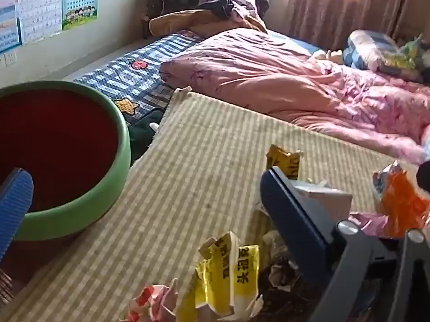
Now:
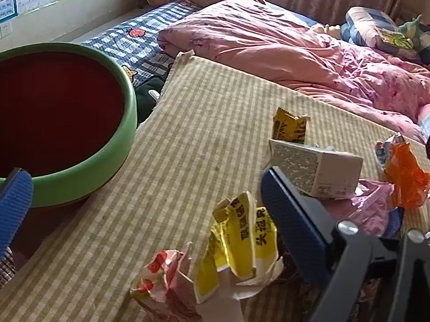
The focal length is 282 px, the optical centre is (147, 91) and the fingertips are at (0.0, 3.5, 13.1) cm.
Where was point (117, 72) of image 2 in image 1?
[111, 112]
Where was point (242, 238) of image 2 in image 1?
[224, 276]
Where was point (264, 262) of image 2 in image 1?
[244, 299]
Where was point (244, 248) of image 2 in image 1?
[224, 286]
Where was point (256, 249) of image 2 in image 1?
[235, 288]
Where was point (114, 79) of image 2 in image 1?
[108, 118]
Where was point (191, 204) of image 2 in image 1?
[182, 241]
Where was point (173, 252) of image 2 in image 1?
[160, 286]
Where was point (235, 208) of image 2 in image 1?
[218, 247]
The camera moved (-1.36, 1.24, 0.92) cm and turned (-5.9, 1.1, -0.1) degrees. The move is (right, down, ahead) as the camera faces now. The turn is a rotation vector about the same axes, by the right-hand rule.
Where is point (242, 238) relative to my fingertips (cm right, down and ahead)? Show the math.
In image 1: (224, 276)
Lens distortion: noticeable, but triangulation still works here
With the camera's turn undone = (224, 276) rotated by (5.9, -1.1, 0.1) degrees = (214, 236)
Parallax in x = 214 − 242 = -28 px
Pixels from centre = 214 − 147 = 67 px
Depth = (focal length × move right − pixels from centre × move ahead) ÷ parallax = (282 × (-1.36) − 67 × 0.92) ÷ (-28) = (-383.52 − 61.64) ÷ (-28) = -445.16 ÷ (-28) = 15.9 cm
Right of the camera ≈ 6.2 cm
Down from the camera ≈ 9.7 cm
From the fingertips = (right, down, depth) − fingertips = (6.2, 9.7, 15.9) − (0.0, 3.5, 13.1) = (6.2, 6.2, 2.8) cm
Between the fingers? no
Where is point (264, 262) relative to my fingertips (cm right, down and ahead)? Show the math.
In image 1: (244, 299)
Lens distortion: noticeable, but triangulation still works here
With the camera's turn undone = (244, 299) rotated by (5.9, -1.1, 0.1) degrees = (232, 256)
Parallax in x = 232 − 264 = -32 px
Pixels from centre = 232 − 147 = 85 px
Depth = (focal length × move right − pixels from centre × move ahead) ÷ parallax = (282 × (-1.36) − 85 × 0.92) ÷ (-32) = (-383.52 − 78.2) ÷ (-32) = -461.72 ÷ (-32) = 14.4 cm
Right of the camera ≈ 7.5 cm
Down from the camera ≈ 11.0 cm
From the fingertips = (right, down, depth) − fingertips = (7.5, 11.0, 14.4) − (0.0, 3.5, 13.1) = (7.5, 7.5, 1.3) cm
Between the fingers? no
